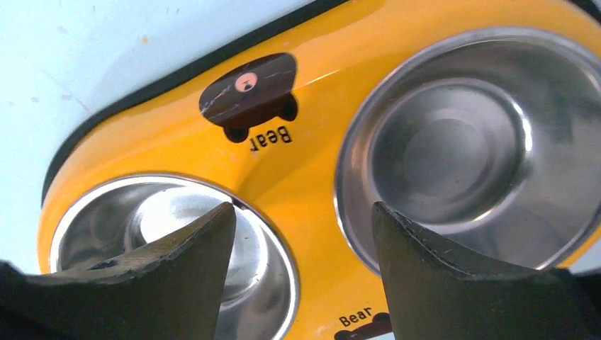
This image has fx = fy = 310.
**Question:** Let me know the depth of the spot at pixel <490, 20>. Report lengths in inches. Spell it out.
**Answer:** Five inches

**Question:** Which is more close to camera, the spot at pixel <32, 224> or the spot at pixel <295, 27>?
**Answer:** The spot at pixel <295, 27>

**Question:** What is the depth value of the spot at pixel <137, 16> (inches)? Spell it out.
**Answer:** Six inches

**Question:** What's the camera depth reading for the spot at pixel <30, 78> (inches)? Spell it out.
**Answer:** Seven inches

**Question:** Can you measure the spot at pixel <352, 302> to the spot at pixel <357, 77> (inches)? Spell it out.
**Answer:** Five inches

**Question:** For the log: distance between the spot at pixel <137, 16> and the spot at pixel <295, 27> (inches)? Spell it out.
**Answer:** Three inches

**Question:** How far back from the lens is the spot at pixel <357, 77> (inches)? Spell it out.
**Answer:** Six inches

